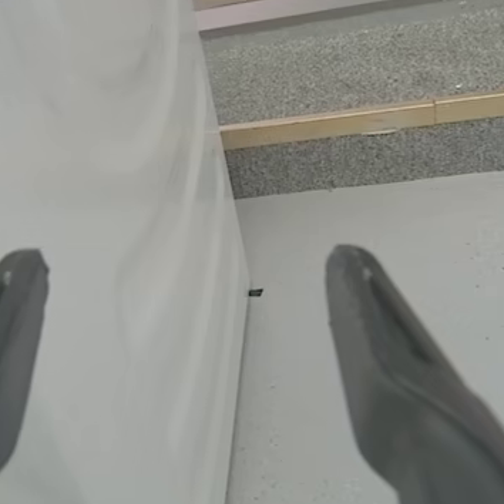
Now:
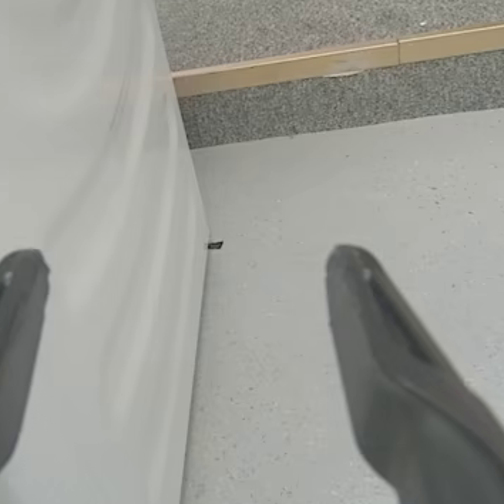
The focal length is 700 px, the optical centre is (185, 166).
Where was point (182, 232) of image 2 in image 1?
[227, 278]
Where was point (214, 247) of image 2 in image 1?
[254, 294]
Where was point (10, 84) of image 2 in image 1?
[93, 141]
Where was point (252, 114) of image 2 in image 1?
[292, 167]
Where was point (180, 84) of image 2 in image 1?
[226, 138]
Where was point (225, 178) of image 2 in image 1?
[266, 228]
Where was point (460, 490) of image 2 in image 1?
on the gripper
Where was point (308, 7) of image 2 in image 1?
[346, 67]
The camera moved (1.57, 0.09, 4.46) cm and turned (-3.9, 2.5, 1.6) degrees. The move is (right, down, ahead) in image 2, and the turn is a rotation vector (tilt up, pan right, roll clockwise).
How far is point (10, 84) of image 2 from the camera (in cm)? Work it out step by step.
In image 1: (93, 141)
Lens distortion: small
With the camera's turn undone = (93, 141) rotated by (3.9, -2.5, -1.6) degrees = (60, 96)
Disparity in x = 60 - 10 = 50 px
Pixels from centre = 60 - 185 = -125 px
Depth = (focal length * move right - pixels from centre * move ahead) / disparity = (700 * 1.57 - (-125) * 4.46) / 50 = (1099 - (-557.5)) / 50 = 1656.5 / 50 = 33.1 cm
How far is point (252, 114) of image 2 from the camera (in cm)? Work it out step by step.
In image 1: (292, 167)
Lens distortion: small
With the camera's turn undone = (292, 167) rotated by (3.9, -2.5, -1.6) degrees = (260, 117)
Disparity in x = 260 - 252 = 8 px, too small to triangulate
Estimated depth: about 93.4 cm
